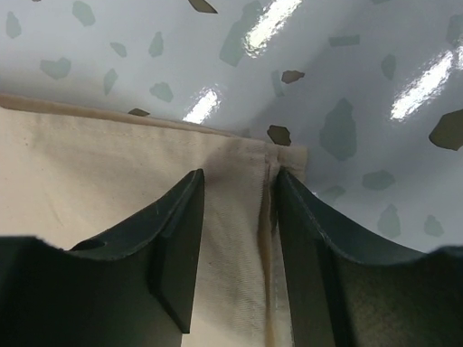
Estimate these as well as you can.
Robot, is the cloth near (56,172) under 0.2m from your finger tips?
Yes.
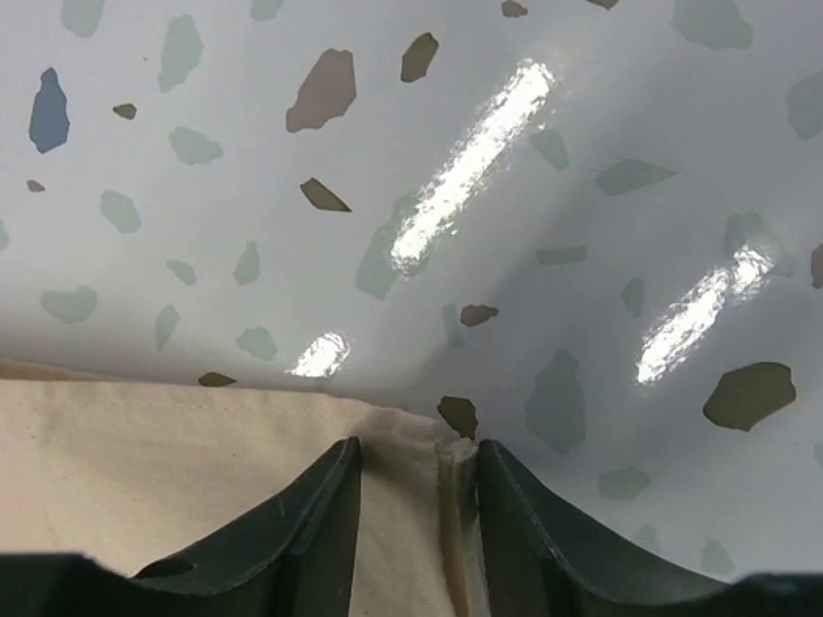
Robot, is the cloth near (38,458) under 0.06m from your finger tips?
No.
